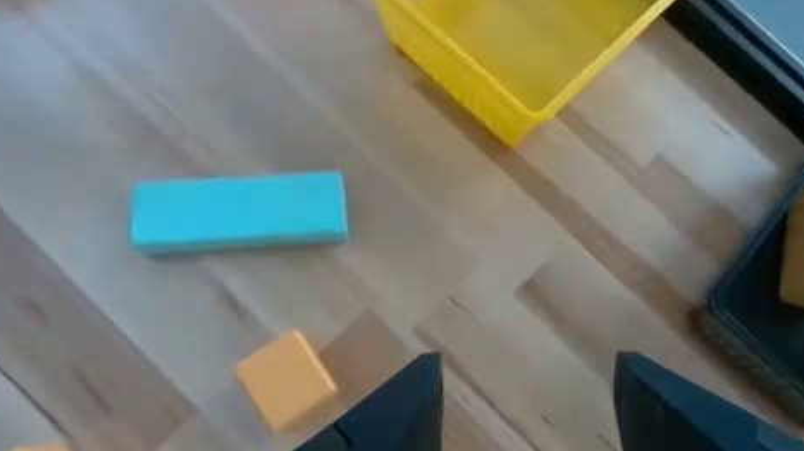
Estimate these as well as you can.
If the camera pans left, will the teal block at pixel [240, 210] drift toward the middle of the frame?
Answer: Yes
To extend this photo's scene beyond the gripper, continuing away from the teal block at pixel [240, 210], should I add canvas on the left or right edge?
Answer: Right
